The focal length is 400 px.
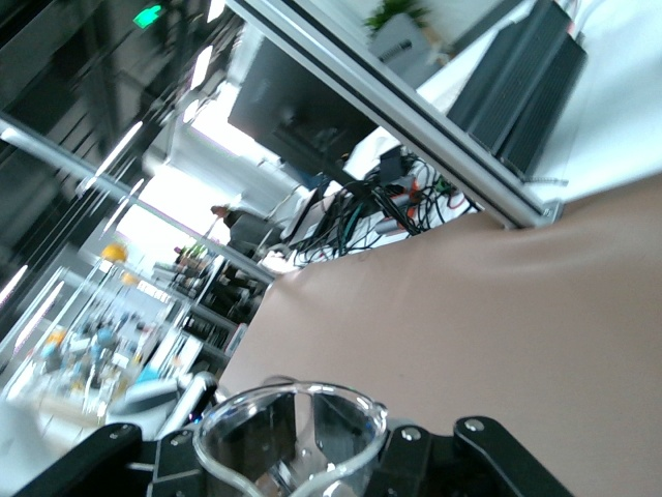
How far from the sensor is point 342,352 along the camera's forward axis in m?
0.76

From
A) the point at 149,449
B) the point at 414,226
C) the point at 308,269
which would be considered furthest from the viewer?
the point at 308,269

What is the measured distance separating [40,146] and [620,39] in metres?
1.52

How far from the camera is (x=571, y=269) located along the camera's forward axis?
0.42 metres

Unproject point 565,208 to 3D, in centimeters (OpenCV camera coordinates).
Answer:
(27.4, -4.9, 47.0)

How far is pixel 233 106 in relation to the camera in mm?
1089

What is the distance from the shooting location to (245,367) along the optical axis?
1243 millimetres

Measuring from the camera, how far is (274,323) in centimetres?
123.6

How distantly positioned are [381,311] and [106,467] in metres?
0.65

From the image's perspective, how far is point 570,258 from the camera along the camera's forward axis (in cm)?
42.8

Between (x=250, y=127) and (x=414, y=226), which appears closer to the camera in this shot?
(x=414, y=226)

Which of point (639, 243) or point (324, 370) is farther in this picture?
point (324, 370)

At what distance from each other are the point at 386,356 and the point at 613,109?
464 millimetres

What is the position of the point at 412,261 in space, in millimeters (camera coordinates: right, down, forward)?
(141, 20, 720)

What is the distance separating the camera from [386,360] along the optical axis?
620 mm

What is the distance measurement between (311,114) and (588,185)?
66.0cm

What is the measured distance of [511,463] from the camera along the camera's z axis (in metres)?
0.09

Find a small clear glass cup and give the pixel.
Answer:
(292,433)
